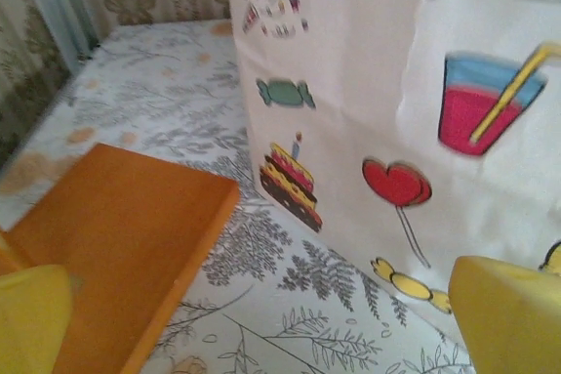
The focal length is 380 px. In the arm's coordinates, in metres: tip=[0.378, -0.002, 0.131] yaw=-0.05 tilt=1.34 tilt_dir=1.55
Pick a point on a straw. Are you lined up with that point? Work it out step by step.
Straw: pixel (546, 51)
Going straight down, the gripper lands: below the picture
Error right in the picture ≈ 0.068 m
Error up in the picture ≈ 0.025 m
Picture right, in the arm's axes = (cos(yaw), sin(yaw)) = (cos(-0.05), sin(-0.05)) = (0.999, -0.050)
Picture up, in the arm's axes = (-sin(yaw), cos(yaw)) = (0.050, 0.999)
Move = error right · picture right + error up · picture up = 0.068 · (0.999, -0.050) + 0.025 · (0.050, 0.999) = (0.069, 0.022) m
Target = tip + move = (0.378, -0.002) + (0.069, 0.022) = (0.447, 0.020) m
Length of the move = √(0.069² + 0.022²) = 0.072 m
Lined up (within 0.02 m)? 0.072 ≥ 0.02, so no
